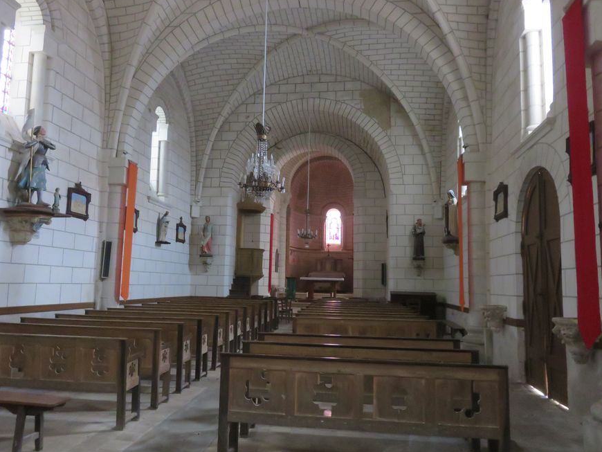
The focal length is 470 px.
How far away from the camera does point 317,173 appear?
2642 cm

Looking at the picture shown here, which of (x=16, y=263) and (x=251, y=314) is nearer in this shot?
(x=16, y=263)

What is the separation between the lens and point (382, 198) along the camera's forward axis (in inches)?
653

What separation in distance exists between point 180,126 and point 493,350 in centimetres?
961

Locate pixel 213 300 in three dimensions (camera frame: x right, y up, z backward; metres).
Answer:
(-2.04, -1.73, -11.01)

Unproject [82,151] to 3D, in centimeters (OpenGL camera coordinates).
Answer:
(-396, 134, -856)

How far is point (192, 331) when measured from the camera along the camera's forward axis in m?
5.95

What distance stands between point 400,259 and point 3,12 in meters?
10.3

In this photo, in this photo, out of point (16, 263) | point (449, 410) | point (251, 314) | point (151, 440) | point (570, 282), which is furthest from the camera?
point (251, 314)

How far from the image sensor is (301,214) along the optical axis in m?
26.2

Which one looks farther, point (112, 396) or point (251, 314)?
point (251, 314)

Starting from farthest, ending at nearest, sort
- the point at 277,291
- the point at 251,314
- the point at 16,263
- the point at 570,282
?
the point at 277,291 > the point at 251,314 > the point at 16,263 > the point at 570,282

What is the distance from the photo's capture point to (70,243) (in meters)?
8.17

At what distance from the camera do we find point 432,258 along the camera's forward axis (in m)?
12.8

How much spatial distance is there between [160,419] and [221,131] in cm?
1107

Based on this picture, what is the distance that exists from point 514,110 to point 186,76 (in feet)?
28.8

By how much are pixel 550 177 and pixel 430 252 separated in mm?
7265

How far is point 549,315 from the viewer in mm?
5771

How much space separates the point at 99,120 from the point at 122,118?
42 cm

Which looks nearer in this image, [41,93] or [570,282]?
[570,282]

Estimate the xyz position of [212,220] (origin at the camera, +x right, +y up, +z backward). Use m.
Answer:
(-2.68, 0.17, -14.24)

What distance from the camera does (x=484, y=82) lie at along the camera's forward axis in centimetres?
843

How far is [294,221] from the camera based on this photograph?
25.3 meters
